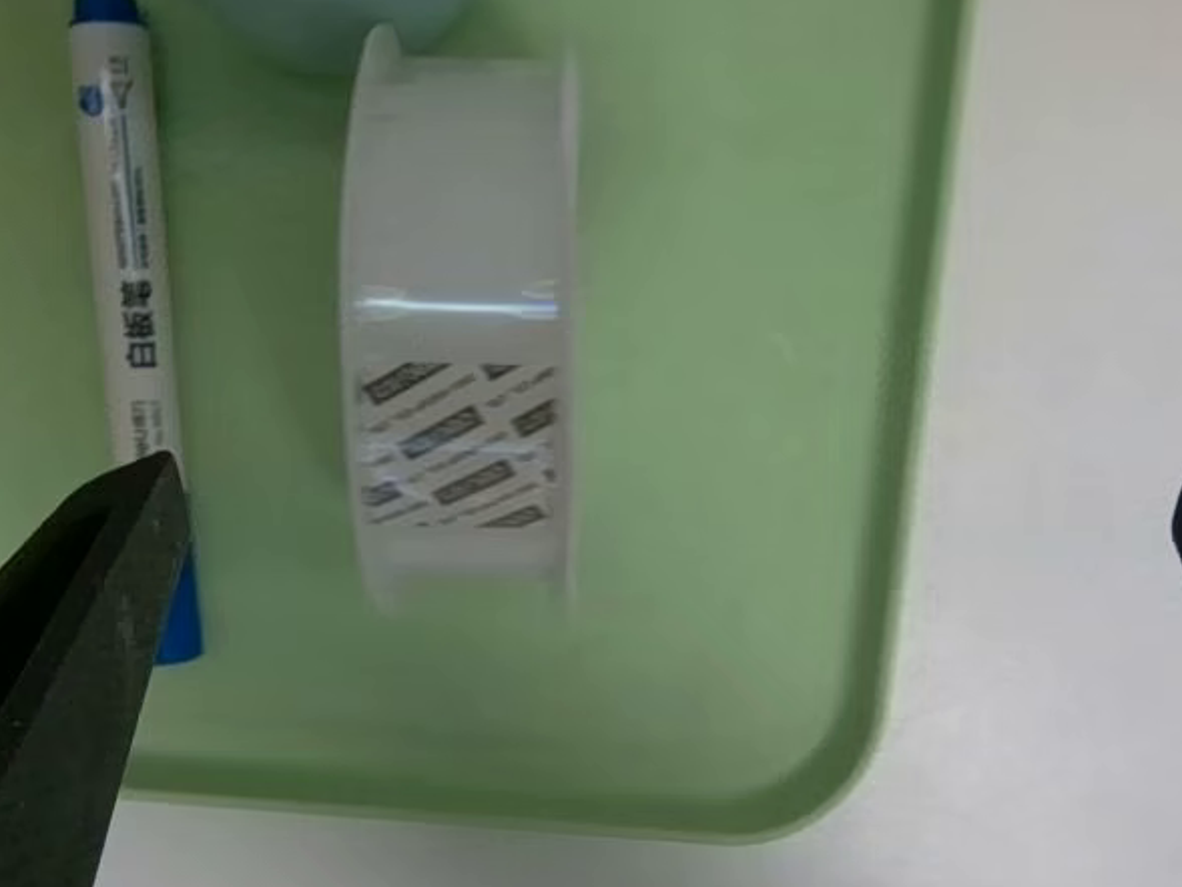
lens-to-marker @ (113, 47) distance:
10.6 in
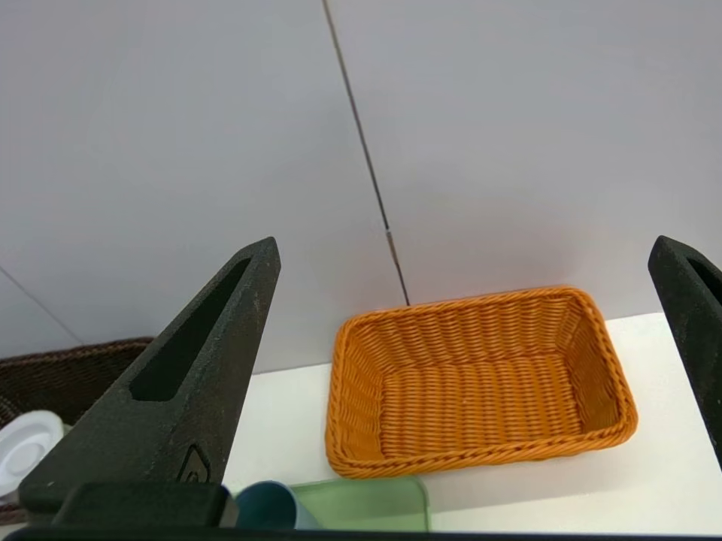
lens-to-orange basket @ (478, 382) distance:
23.3 in
